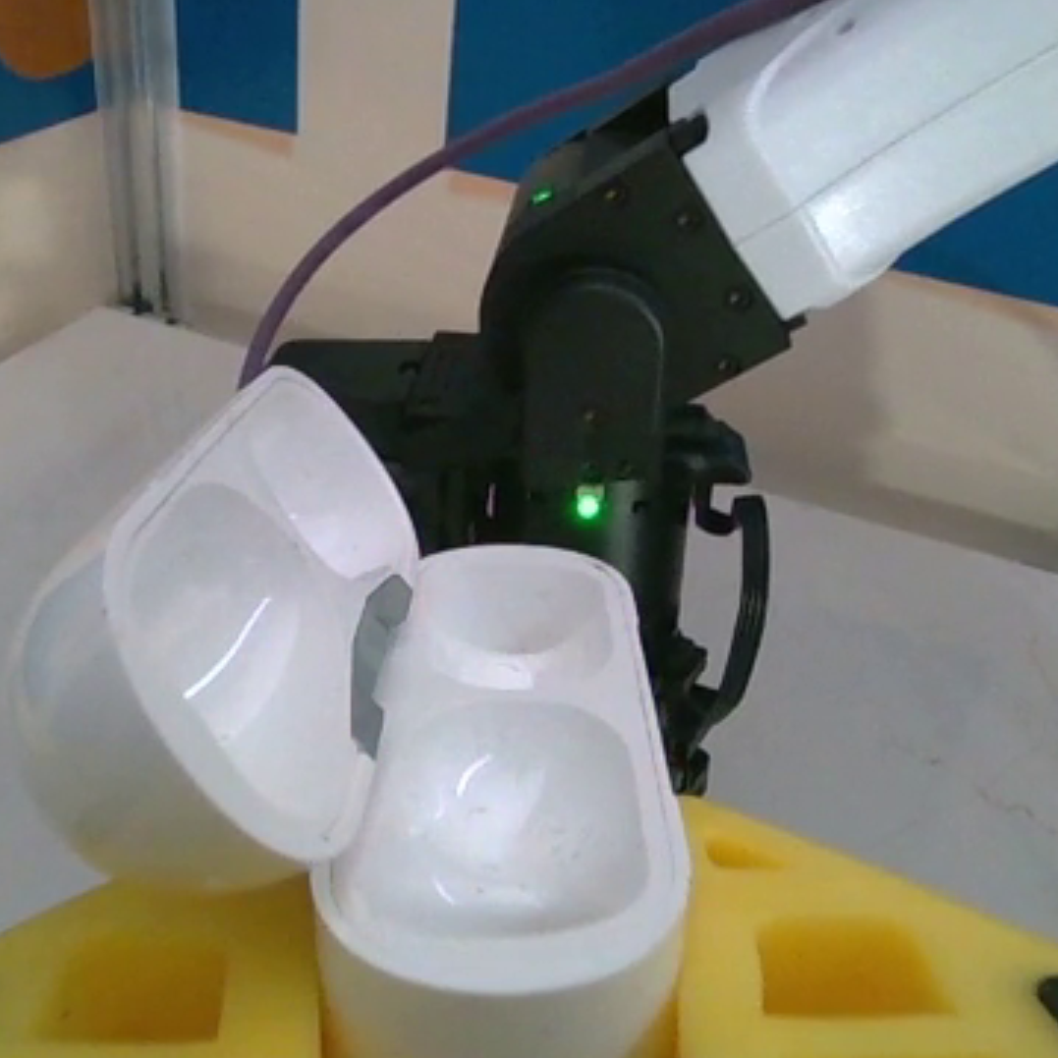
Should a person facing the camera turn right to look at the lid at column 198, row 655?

yes

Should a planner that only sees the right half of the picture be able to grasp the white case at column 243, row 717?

no

